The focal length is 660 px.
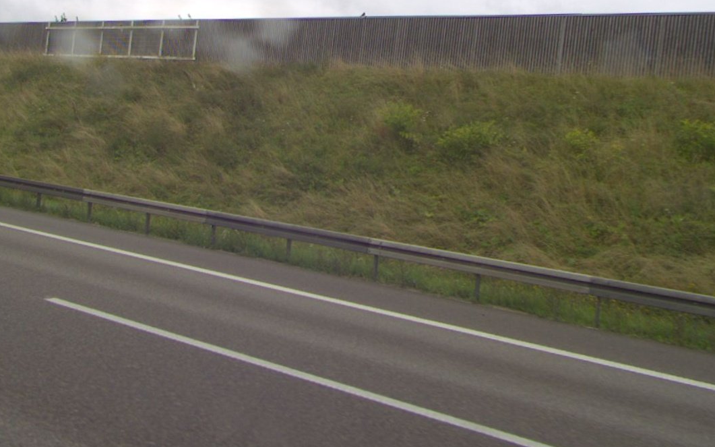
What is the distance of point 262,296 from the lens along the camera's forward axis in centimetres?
910

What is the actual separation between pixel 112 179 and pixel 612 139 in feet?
50.5

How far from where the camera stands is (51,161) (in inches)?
891

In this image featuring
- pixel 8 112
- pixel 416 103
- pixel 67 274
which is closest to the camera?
pixel 67 274

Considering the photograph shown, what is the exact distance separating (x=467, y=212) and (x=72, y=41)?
2579 centimetres

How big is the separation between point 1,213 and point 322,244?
26.0 feet

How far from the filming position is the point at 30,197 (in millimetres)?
17441

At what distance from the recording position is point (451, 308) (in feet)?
35.8

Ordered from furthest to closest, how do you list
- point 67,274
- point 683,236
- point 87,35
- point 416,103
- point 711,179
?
point 87,35, point 416,103, point 711,179, point 683,236, point 67,274

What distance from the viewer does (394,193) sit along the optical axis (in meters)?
18.7

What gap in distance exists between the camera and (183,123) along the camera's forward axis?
77.4 ft

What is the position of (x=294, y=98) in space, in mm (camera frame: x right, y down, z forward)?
(-2341, -4475, 24414)

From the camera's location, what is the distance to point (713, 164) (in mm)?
17596

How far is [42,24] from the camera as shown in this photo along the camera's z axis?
3460cm

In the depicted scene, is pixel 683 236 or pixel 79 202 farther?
pixel 79 202

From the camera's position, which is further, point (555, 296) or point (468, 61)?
point (468, 61)

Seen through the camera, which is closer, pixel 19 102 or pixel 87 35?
pixel 19 102

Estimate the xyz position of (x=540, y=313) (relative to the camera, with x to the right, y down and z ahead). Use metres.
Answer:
(3.09, 1.49, 12.15)

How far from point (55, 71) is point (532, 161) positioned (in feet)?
77.7

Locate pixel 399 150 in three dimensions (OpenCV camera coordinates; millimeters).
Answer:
(1198, -2103, 20186)

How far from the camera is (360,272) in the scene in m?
14.0

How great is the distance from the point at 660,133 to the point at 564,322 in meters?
9.64

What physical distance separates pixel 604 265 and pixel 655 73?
9252 mm
